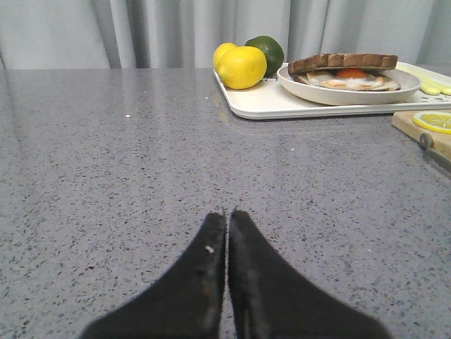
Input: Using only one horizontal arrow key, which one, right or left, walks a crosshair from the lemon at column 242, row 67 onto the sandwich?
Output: Right.
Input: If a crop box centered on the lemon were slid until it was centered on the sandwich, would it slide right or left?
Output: Right.
